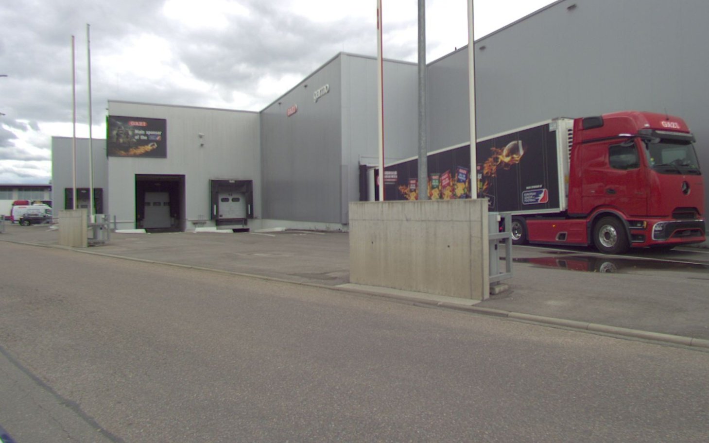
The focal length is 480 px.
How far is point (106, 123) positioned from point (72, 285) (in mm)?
31404

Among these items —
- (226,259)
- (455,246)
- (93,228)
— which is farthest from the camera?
(93,228)

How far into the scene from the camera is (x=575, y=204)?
13987mm

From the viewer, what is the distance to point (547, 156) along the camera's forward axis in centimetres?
1484

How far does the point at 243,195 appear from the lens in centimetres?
4176

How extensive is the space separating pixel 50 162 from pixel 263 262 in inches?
2083

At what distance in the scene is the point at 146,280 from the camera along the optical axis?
406 inches

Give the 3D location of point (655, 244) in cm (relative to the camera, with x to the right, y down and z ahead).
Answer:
(772, 57, 1205)

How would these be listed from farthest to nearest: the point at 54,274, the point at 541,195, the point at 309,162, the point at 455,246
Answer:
1. the point at 309,162
2. the point at 541,195
3. the point at 54,274
4. the point at 455,246

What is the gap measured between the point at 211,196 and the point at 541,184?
3041cm

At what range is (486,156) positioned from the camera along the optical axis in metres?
17.4

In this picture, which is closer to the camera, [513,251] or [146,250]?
[513,251]

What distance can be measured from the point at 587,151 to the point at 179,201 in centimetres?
3924

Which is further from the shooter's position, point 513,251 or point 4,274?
point 4,274

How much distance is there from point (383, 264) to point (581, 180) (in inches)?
338

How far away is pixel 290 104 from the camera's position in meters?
33.8

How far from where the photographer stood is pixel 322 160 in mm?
28621

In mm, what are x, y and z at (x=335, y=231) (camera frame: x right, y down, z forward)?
(-998, 535, 26102)

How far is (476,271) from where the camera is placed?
6.80 meters

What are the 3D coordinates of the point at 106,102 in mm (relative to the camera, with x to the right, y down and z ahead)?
(-18611, -8707, 37193)

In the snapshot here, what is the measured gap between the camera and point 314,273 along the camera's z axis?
10.1 meters

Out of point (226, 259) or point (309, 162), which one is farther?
point (309, 162)

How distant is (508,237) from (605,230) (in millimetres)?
7376
